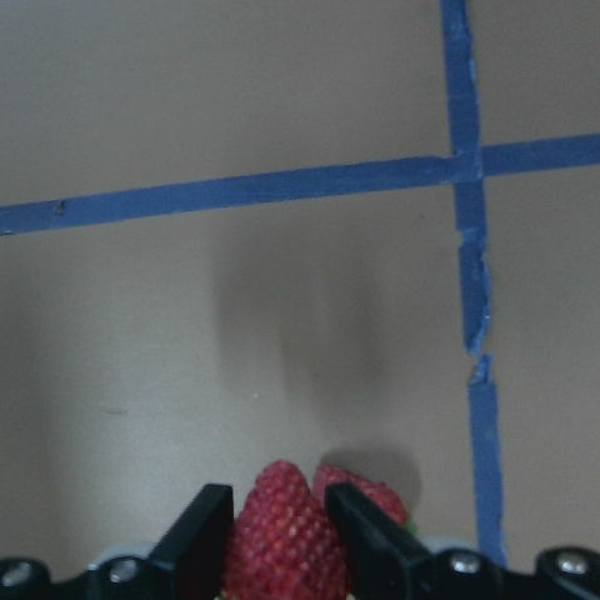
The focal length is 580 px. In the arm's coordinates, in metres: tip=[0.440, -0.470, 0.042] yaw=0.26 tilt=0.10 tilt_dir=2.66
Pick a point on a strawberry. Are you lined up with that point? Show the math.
Strawberry: pixel (285, 553)
Going straight down, the gripper lands at: (277, 510)
Error right in the image ≈ 0.002 m
Error up in the image ≈ 0.000 m
Image right, in the arm's axes = (cos(yaw), sin(yaw)) = (cos(0.26), sin(0.26)) = (0.966, 0.257)
Image up, in the arm's axes = (-sin(yaw), cos(yaw)) = (-0.257, 0.966)
Move = error right × image right + error up × image up = 0.002 × (0.966, 0.257) + 0.000 × (-0.257, 0.966) = (0.002, 0.001) m
Target = tip + move = (0.440, -0.470) + (0.002, 0.001) = (0.442, -0.469) m
Distance to move = √(0.002² + 0.001²) = 0.002 m
Lined up (within 0.02 m)? 0.002 < 0.02, so yes
